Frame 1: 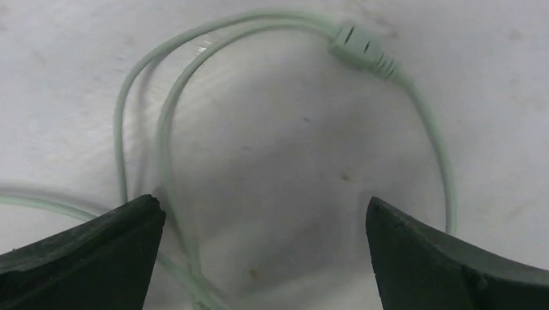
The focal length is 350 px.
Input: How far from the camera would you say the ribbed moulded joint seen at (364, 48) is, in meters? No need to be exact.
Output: 0.15 meters.
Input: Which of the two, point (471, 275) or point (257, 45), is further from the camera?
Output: Point (257, 45).
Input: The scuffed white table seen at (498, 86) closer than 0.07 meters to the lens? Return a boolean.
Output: False
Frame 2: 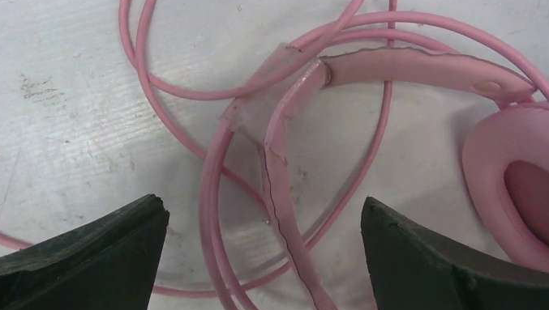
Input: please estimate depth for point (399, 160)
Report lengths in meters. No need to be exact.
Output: 0.21 meters.
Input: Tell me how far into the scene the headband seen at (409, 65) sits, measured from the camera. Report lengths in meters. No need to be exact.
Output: 0.16 meters.
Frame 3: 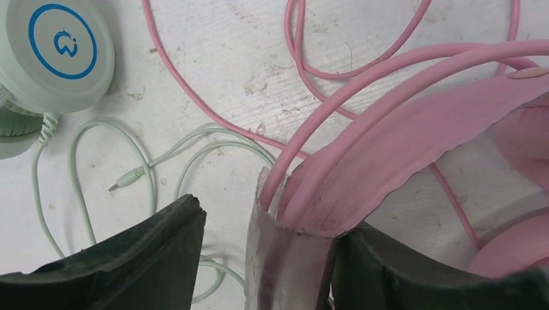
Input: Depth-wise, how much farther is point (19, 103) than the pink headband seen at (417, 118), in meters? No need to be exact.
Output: 0.12 meters.
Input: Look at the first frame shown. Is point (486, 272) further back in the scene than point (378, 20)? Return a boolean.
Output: False
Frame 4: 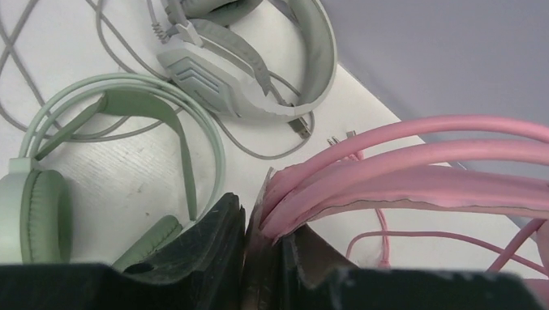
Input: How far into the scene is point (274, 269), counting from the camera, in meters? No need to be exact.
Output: 0.10 meters.
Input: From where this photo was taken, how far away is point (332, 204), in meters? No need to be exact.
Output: 0.10 meters.
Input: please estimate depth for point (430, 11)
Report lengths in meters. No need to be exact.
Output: 0.35 meters.
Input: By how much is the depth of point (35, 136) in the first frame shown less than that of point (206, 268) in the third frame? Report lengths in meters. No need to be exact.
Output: 0.16 meters.
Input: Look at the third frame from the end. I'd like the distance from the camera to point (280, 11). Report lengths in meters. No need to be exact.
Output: 0.19 meters.
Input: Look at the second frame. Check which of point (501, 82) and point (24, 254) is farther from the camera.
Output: Point (501, 82).
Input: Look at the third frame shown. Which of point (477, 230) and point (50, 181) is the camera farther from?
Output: Point (50, 181).
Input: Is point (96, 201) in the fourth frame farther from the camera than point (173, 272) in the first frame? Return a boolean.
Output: True
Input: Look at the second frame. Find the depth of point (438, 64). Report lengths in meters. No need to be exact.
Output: 0.16 meters.
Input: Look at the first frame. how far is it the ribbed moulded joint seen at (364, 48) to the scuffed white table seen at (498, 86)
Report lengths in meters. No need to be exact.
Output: 0.06 meters.
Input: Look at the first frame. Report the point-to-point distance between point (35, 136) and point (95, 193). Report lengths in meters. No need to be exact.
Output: 0.03 meters.
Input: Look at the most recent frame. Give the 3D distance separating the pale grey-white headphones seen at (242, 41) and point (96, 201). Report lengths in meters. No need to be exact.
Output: 0.22 meters.
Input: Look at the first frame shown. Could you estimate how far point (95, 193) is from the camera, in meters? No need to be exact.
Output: 0.15 meters.
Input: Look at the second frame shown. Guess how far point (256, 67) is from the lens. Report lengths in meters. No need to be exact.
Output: 0.19 meters.
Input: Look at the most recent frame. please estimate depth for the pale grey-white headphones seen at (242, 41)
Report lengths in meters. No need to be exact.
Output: 0.34 meters.
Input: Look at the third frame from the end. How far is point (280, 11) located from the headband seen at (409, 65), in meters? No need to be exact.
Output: 0.07 meters.
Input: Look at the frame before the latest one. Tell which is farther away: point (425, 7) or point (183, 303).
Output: Point (425, 7).
